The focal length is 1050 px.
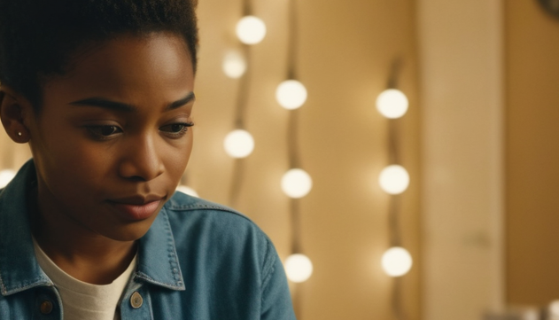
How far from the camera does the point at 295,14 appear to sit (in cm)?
353

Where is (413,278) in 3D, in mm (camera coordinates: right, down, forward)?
(474, 422, 3727)

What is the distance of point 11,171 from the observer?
308cm

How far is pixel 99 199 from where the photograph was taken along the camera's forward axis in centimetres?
100

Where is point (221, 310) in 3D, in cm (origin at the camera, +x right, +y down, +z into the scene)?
(-6, 17, 115)

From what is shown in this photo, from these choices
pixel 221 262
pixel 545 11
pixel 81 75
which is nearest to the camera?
pixel 81 75

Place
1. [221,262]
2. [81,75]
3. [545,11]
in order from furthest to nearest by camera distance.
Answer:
1. [545,11]
2. [221,262]
3. [81,75]

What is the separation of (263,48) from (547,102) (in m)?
0.93

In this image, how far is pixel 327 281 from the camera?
11.6 feet

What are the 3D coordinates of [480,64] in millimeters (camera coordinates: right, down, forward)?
(673, -320, 3556)

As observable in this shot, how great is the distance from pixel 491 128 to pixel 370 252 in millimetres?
583

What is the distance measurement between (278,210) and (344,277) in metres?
0.34

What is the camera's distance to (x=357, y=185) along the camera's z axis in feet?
11.9

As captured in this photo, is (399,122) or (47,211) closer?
(47,211)

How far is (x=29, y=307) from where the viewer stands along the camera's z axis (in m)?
1.07

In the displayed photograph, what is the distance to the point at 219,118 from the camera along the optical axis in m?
3.39

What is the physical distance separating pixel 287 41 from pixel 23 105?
2516mm

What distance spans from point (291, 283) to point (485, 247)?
664 mm

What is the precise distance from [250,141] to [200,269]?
7.19 feet

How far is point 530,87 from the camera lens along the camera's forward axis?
11.1ft

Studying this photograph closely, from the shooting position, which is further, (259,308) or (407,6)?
(407,6)

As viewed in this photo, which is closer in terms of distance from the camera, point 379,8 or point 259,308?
point 259,308

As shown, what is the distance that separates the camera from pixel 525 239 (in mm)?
3397
